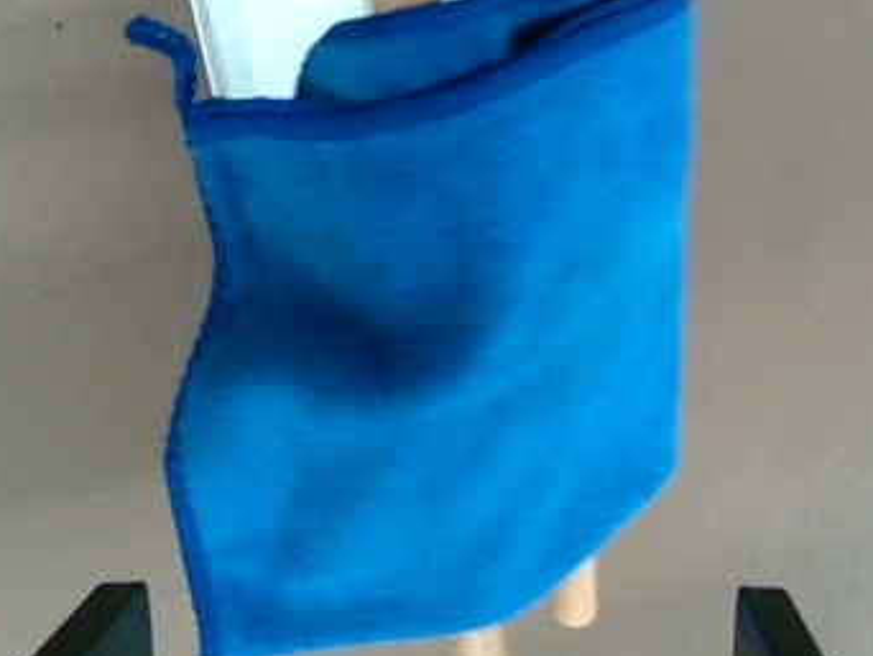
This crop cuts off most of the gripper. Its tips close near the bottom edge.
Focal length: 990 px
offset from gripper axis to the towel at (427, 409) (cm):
left: 1, up: 3
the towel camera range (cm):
21
